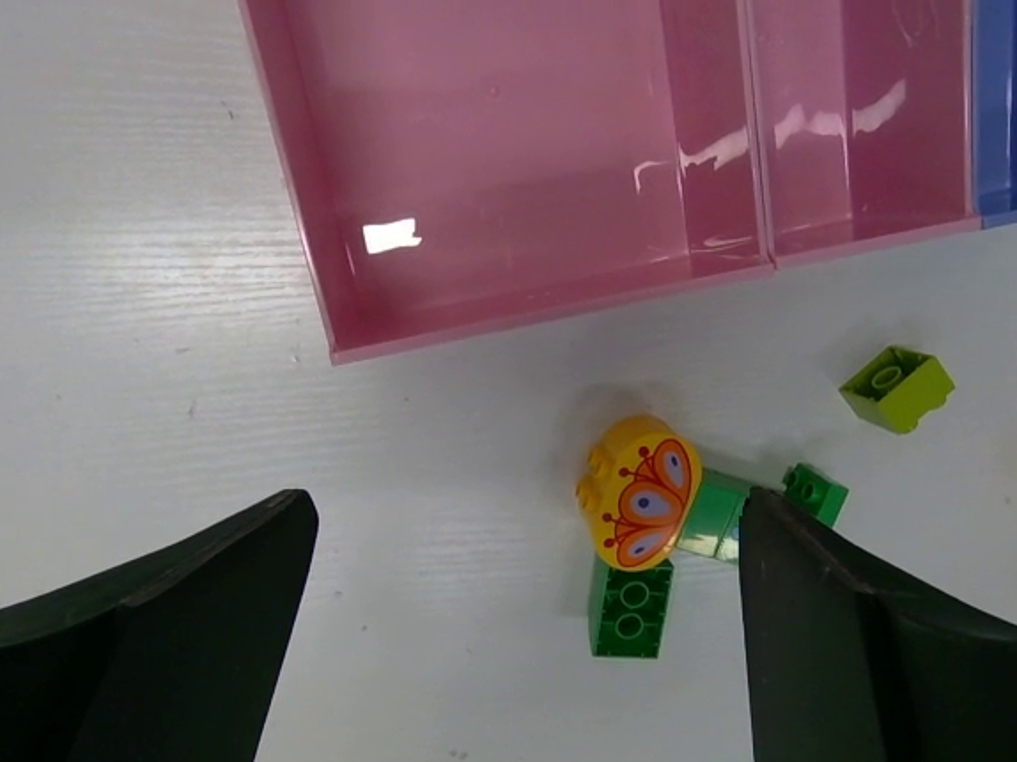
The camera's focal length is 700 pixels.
1. What's the grasp width for the lime brick? Measure in inches.
That'd be about 1.5 inches.
2. From this vantage point, how far off is the lime brick? Measure in inches.
11.6 inches, roughly.
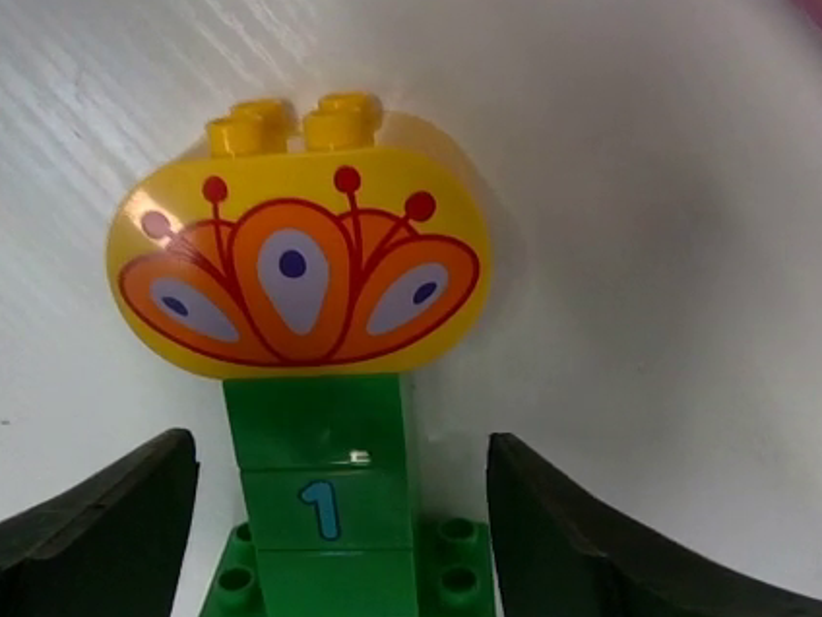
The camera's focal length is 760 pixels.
3. From this vantage point, how far off is the round yellow brick at (297, 266)? Measure in inches.
4.7 inches, roughly.
